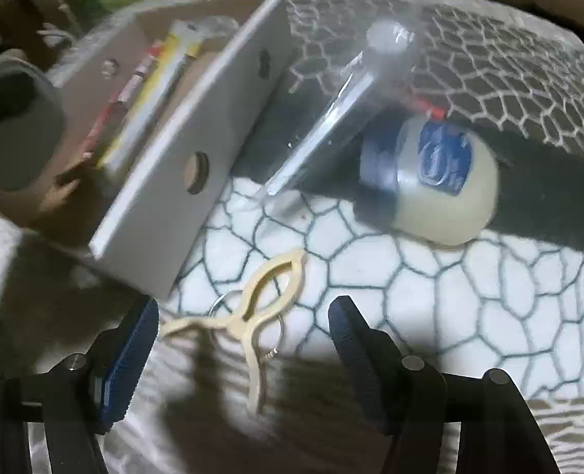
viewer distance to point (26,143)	9.4 centimeters
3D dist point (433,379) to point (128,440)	15.9 centimeters
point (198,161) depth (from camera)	16.7 centimeters
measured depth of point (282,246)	18.0 centimeters
